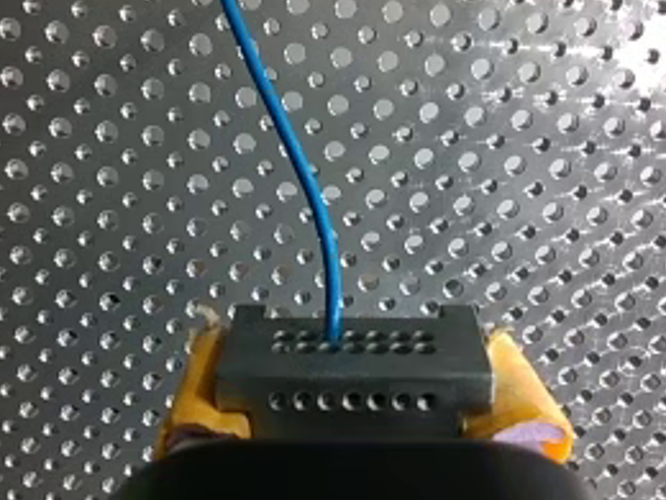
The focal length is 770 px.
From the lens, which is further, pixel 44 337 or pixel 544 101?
pixel 44 337

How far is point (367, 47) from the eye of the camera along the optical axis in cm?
32.6

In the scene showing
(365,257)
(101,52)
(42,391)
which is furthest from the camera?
(42,391)

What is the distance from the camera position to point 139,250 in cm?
35.5

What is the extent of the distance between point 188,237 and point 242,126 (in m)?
0.06

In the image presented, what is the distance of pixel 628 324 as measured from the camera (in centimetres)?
36.4

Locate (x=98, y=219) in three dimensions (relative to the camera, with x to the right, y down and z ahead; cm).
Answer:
(-10.6, -1.4, 35.2)

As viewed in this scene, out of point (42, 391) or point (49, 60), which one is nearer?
point (49, 60)

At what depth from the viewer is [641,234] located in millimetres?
350

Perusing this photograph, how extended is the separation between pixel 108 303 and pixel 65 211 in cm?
4.7

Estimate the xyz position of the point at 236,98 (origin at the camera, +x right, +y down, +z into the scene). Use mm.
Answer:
(-41, -65, 334)

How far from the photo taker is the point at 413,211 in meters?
0.35

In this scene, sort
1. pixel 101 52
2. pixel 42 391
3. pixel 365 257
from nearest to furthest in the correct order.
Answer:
pixel 101 52 < pixel 365 257 < pixel 42 391

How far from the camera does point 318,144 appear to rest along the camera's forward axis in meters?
0.34

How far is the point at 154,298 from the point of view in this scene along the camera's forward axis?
0.36 metres

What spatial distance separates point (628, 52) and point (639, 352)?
5.54 inches

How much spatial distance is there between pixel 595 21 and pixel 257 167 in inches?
6.14

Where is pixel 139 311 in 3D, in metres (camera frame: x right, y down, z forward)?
(-0.091, 0.029, 0.365)

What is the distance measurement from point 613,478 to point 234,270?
0.22 meters

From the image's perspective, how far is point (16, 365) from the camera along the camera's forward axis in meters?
0.37

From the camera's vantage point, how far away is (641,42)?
32.4 centimetres

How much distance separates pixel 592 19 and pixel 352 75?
103mm
